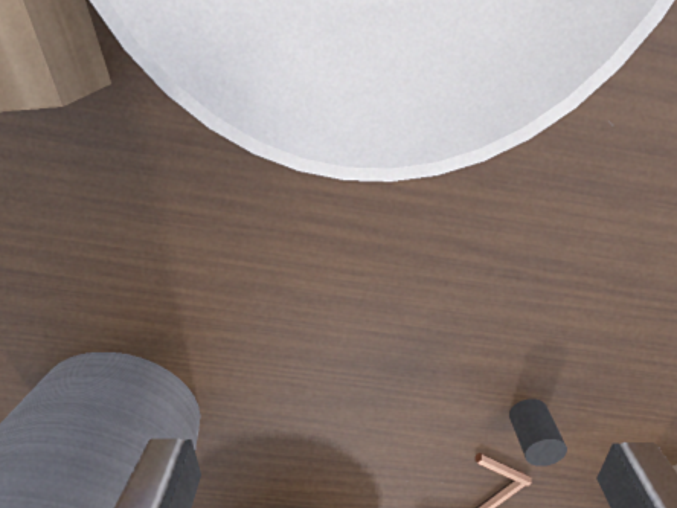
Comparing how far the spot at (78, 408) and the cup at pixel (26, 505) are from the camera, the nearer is the cup at pixel (26, 505).
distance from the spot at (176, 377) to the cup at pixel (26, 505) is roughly 2.5 inches
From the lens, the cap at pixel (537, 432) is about 6.4 inches away.
